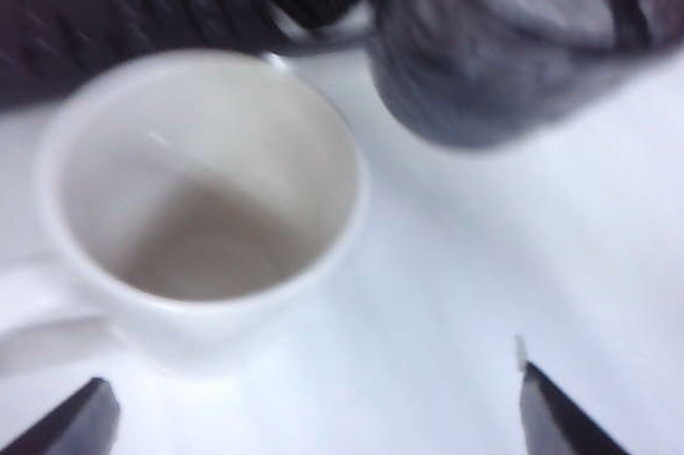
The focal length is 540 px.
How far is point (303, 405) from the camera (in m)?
0.233
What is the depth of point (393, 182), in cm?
30.7
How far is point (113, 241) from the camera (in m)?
0.189
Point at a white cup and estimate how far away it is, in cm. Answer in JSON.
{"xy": [201, 177], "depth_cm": 21.0}
